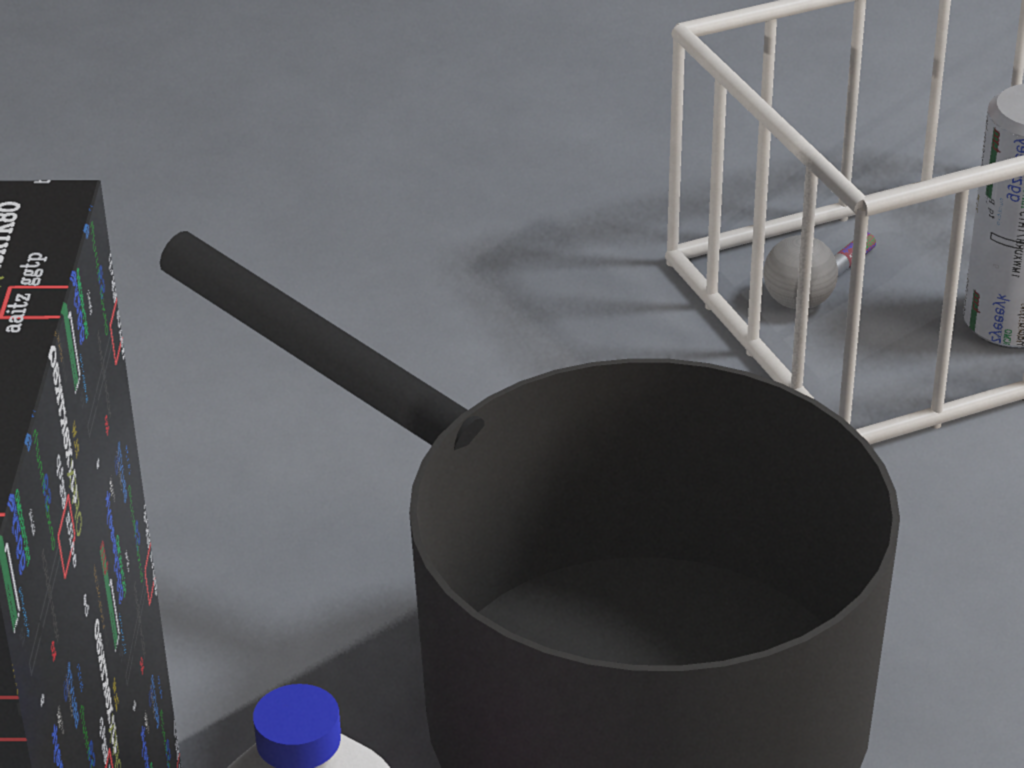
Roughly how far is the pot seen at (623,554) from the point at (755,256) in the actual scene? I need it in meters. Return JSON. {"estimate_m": 0.189}
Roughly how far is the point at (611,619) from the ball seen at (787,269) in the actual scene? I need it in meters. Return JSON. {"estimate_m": 0.263}
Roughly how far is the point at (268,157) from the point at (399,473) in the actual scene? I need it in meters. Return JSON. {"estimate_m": 0.314}
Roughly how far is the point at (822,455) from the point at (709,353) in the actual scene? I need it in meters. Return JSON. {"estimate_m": 0.225}
